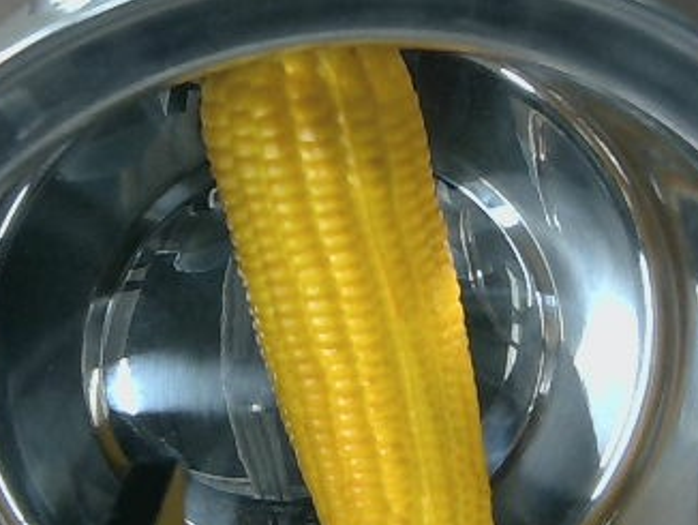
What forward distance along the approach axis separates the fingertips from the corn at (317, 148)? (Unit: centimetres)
~5.6 cm
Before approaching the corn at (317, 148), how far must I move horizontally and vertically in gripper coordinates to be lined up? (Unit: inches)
left 0.8 in, up 1.9 in
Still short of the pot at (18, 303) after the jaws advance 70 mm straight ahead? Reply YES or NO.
YES
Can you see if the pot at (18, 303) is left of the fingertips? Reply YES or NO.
YES
